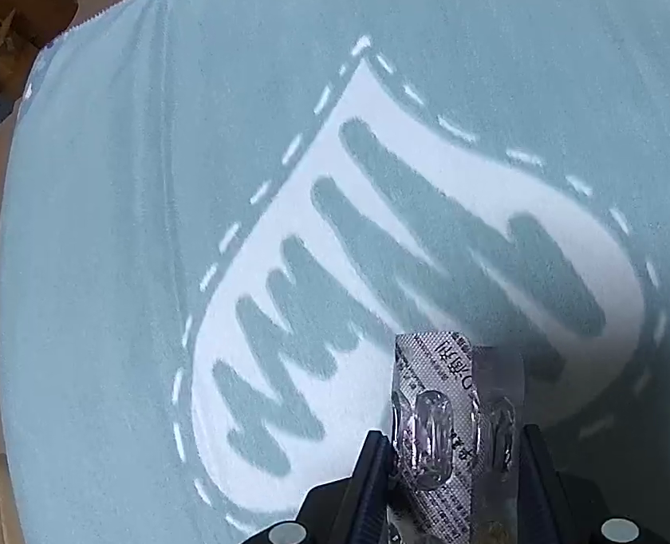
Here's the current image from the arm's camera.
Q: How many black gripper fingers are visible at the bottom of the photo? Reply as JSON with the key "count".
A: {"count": 2}
Q: how far is the surface at column 376, row 471 from the silver pill blister pack at column 452, row 469 in real life
(Unit: centimeters)
A: Roughly 1.7 centimeters.
Q: Which has the lower depth value, the surface at column 376, row 471 or the light blue tablecloth at column 532, row 39?
A: The nearer one is the surface at column 376, row 471.
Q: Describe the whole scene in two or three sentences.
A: A black two-fingered gripper holds a piece of silver foil packaging with clear plastic pockets above a pale blue-green fabric surface. The fabric has a large white leaf-like or teardrop design on it, surrounded by a dashed white outline. Bits of brown material show at the left edge.
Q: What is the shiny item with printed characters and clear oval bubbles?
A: It is a blister pack, the kind used for pills or capsules.
Q: what is distance between the surface at column 171, row 237 and the light blue tablecloth at column 532, row 39
(Unit: centimeters)
A: The distance is about 15.6 centimeters.
